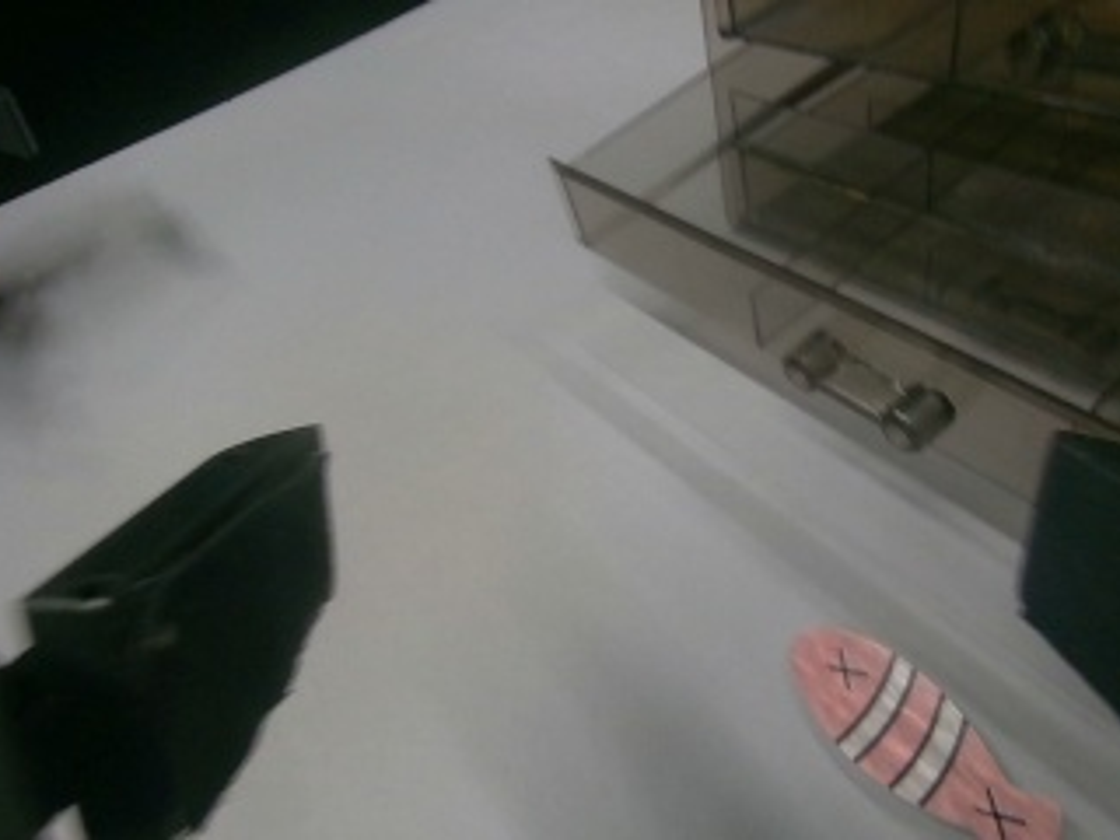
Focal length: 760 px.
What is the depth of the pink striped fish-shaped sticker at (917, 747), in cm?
15.2
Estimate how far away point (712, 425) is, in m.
0.221
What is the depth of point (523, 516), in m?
0.214
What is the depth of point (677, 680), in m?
0.172
